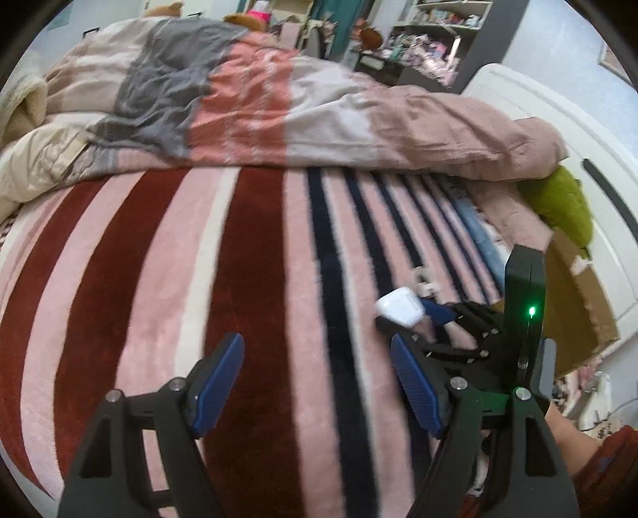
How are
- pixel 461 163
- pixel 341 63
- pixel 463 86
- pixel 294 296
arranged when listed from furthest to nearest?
pixel 341 63 > pixel 463 86 > pixel 461 163 > pixel 294 296

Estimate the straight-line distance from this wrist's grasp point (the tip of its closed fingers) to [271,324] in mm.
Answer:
91

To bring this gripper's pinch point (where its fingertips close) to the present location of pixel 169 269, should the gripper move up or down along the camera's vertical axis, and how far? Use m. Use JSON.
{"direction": "up", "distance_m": 0.035}

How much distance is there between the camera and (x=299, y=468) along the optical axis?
0.140m

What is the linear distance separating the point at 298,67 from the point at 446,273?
438mm

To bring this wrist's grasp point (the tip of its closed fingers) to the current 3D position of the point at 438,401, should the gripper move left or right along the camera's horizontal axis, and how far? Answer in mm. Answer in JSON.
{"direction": "right", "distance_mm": 41}

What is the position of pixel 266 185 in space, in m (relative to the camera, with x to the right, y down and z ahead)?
(-0.075, -0.121, 0.332)

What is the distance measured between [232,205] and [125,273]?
0.156m

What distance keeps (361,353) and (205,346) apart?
142 millimetres

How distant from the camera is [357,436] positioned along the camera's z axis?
0.552 feet

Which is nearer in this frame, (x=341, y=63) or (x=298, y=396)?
(x=298, y=396)

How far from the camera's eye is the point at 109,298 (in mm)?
166

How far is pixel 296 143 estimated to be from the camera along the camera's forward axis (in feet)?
1.154

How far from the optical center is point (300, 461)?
14.4 centimetres

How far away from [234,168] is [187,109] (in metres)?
0.130

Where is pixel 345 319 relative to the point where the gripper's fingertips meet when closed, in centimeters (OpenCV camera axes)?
(2.8, 1.4, 10.8)

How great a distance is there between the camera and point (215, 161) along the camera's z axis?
325mm

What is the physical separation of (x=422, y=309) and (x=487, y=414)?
0.612ft

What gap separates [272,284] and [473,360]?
0.638 feet

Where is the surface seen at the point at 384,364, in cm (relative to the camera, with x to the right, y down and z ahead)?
(6.5, 9.2, 22.1)

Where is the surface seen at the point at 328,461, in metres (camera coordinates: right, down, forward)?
(0.008, 0.151, 0.149)

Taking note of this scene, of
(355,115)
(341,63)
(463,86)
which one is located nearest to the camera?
(355,115)

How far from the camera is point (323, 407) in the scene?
178 mm

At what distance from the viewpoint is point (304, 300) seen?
0.777ft

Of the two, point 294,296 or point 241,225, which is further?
point 241,225

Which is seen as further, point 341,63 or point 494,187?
point 341,63

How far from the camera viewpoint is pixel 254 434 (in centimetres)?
14.8
